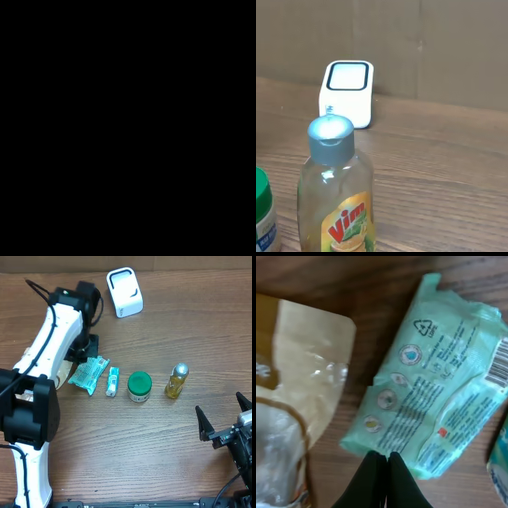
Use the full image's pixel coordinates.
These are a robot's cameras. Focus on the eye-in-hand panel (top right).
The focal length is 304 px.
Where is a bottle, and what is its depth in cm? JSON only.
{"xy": [338, 203], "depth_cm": 20.9}
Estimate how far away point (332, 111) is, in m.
0.519
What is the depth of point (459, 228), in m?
0.329
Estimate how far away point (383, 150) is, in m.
0.470
